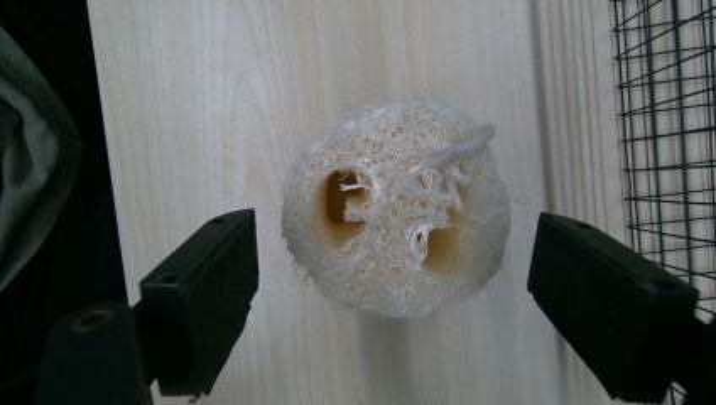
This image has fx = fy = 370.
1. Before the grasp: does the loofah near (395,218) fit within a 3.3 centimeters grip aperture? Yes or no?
No
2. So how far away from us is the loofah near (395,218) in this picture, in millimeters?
99 millimeters
